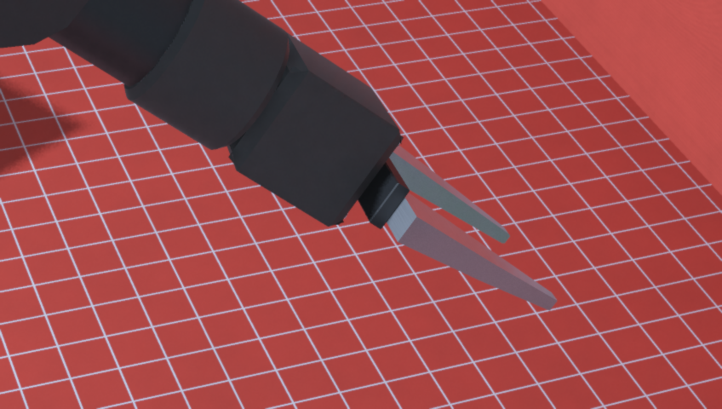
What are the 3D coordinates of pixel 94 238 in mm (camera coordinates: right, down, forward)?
(-158, 20, 990)

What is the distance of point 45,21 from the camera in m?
0.59

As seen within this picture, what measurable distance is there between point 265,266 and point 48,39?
0.927ft

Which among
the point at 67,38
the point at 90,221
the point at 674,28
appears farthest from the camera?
the point at 674,28

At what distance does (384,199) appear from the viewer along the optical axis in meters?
0.62

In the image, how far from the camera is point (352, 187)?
2.070 ft

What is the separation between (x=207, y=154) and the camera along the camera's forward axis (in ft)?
3.50

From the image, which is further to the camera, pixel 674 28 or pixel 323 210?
pixel 674 28

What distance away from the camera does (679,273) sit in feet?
3.32

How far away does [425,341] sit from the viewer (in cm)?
94.2

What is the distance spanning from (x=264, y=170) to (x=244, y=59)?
0.142ft

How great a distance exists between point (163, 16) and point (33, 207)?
435 mm

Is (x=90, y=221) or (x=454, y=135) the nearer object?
(x=90, y=221)

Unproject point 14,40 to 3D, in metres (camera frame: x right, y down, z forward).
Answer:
(-0.122, -0.058, 0.587)

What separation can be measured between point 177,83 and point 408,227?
3.87 inches

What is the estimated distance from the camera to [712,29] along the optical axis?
105.7 cm

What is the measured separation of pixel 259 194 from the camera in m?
1.04

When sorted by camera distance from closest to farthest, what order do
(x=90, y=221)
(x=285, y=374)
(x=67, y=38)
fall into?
(x=67, y=38) → (x=285, y=374) → (x=90, y=221)

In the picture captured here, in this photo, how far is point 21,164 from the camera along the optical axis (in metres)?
1.04

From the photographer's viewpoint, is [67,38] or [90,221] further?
[90,221]

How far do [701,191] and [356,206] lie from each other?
0.750 ft

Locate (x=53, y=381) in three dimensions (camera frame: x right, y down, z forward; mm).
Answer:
(-164, 94, 891)

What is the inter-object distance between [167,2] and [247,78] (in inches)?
1.57
